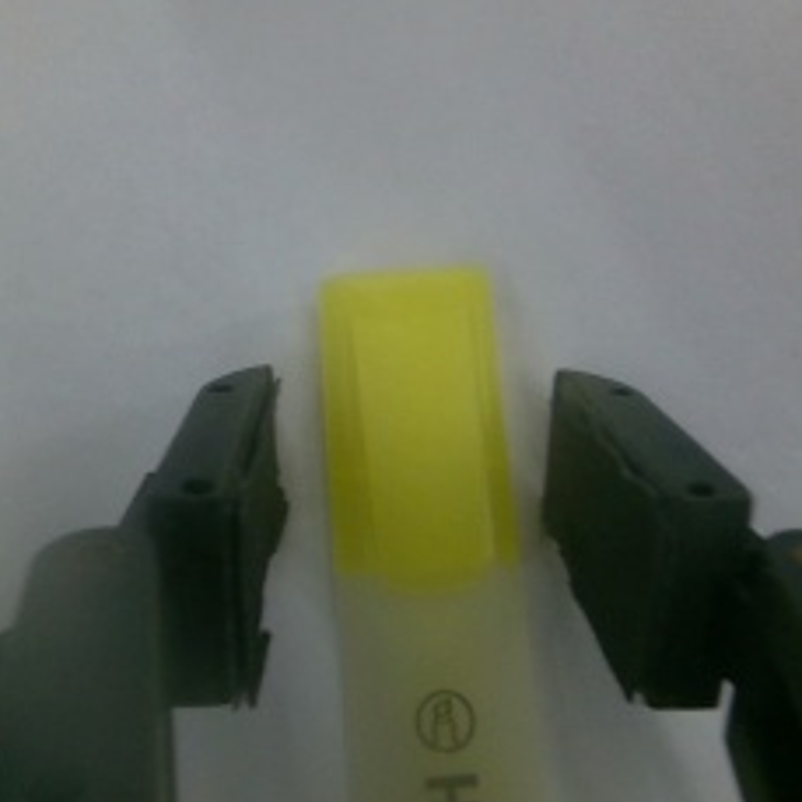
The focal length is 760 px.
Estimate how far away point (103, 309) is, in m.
0.11
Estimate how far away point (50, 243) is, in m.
0.12
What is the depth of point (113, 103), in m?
0.12
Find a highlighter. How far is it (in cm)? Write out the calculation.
Pixel: (443, 712)
Edge pixels: (334, 548), (516, 534)
Size in pixels = √((516 − 334)² + (548 − 534)²) = 183 px
Actual size ≈ 2.3 cm
Depth = focal length × actual size / size in pixels = 760 × 2.3 / 183 = 9.6 cm
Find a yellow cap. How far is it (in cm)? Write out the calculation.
Pixel: (415, 439)
Edge pixels: (407, 275), (428, 586)
Size in pixels = √((428 − 407)² + (586 − 275)²) = 312 px
Actual size ≈ 4.1 cm
Depth = focal length × actual size / size in pixels = 760 × 4.1 / 312 = 10.0 cm
